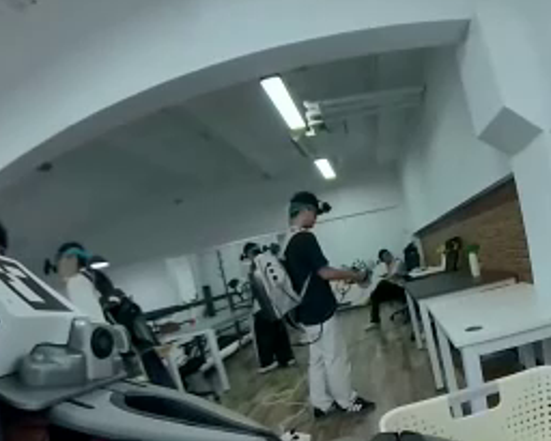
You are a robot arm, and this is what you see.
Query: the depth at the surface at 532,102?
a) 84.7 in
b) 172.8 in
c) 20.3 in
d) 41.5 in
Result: d) 41.5 in
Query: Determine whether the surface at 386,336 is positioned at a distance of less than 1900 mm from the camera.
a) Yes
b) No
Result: b) No
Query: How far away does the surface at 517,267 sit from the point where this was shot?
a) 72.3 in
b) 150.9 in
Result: a) 72.3 in
